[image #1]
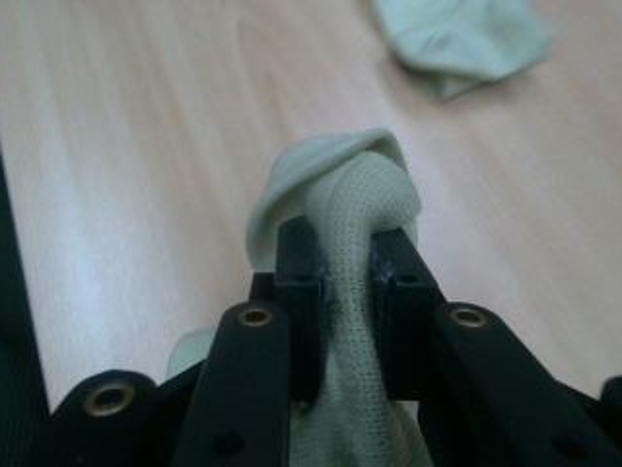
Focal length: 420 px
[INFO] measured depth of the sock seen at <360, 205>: 9.3 cm
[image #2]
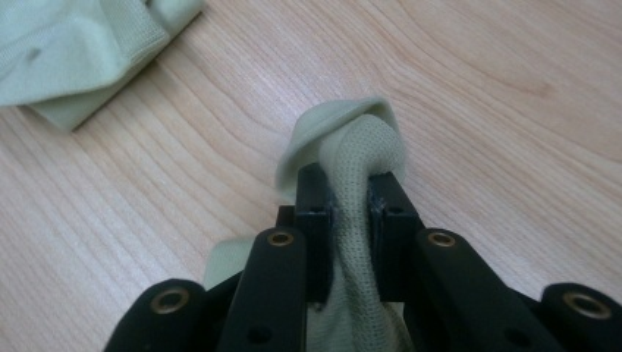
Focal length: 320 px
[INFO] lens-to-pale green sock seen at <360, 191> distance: 8.7 cm
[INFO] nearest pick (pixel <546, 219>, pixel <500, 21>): pixel <546, 219>
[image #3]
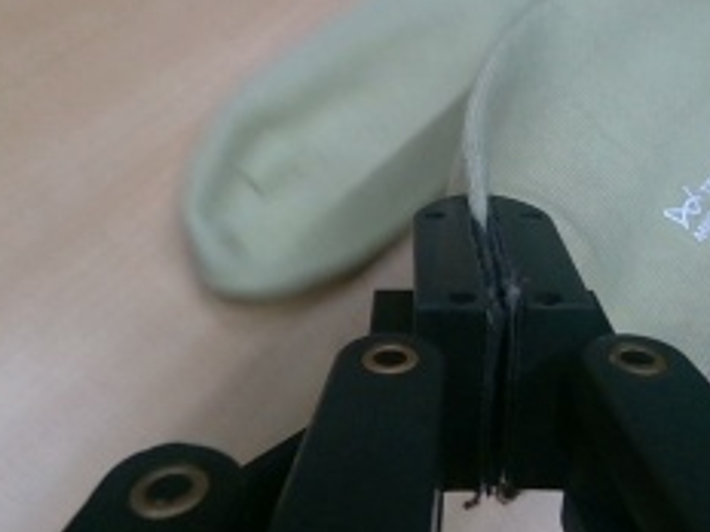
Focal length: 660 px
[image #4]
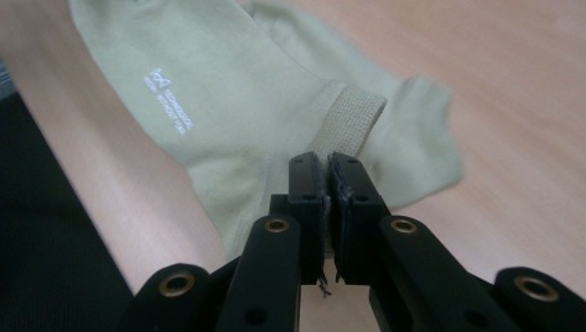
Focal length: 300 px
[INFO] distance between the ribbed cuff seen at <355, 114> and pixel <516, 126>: 15.0 cm
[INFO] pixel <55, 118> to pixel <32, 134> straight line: 6.0 cm
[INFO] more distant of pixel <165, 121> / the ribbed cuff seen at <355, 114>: pixel <165, 121>
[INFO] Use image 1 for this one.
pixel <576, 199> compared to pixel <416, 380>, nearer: pixel <416, 380>
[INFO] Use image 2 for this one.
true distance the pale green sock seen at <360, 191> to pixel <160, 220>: 7.1 cm
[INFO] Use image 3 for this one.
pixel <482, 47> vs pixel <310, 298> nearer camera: pixel <310, 298>
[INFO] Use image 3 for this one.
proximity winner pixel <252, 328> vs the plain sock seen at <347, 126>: pixel <252, 328>
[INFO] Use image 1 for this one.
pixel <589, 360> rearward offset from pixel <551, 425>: 11.7 cm
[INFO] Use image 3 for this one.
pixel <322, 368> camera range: 17.4 cm
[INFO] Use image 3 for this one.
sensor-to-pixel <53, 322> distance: 17.6 cm
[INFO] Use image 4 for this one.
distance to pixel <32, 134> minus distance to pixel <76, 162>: 5.0 cm
